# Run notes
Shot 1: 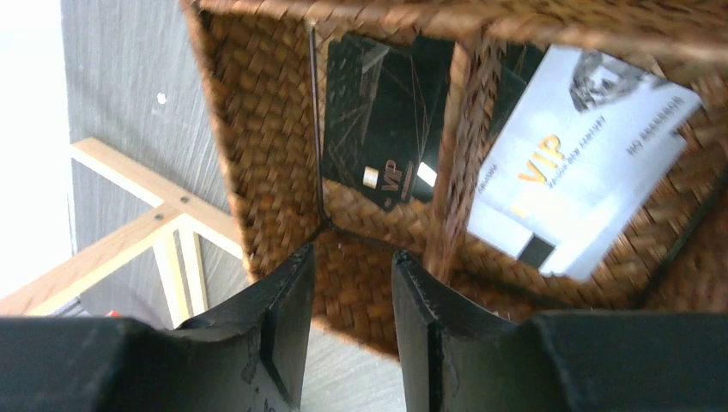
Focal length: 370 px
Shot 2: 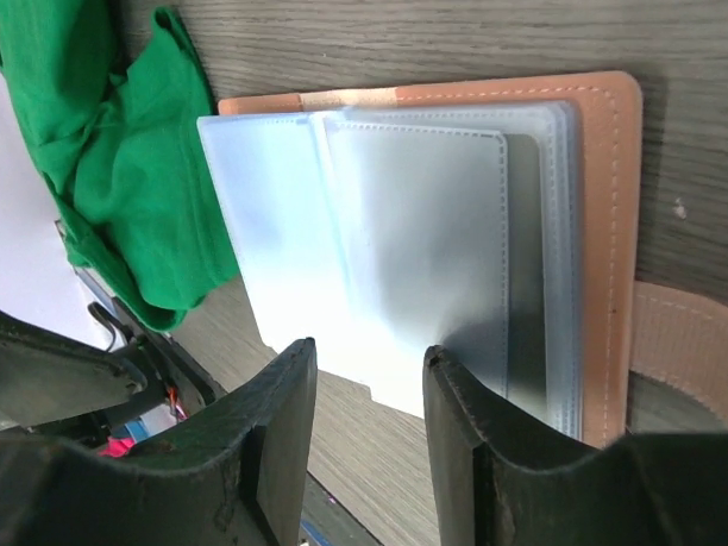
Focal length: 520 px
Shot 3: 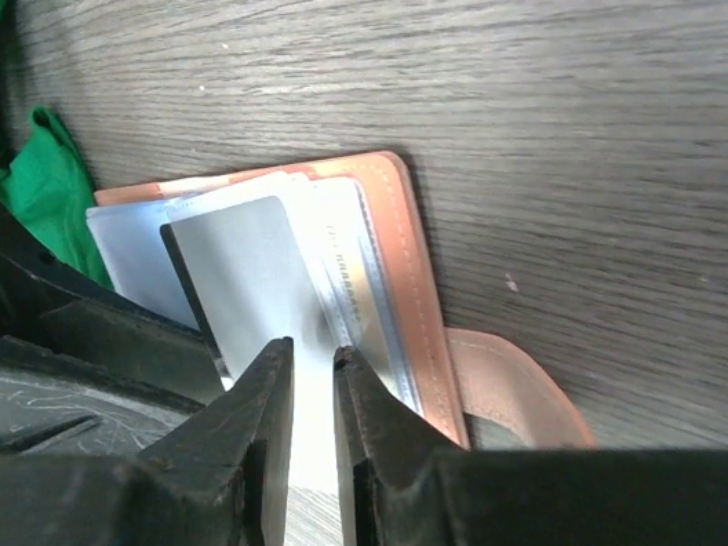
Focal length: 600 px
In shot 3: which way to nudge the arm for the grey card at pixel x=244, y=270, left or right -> Should be left.
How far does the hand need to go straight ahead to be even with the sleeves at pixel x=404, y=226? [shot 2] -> Roughly 1.8 centimeters ahead of the tips.
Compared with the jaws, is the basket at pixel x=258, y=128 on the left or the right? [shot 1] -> I'm going with left.
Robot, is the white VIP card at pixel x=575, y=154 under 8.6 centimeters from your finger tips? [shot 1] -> no
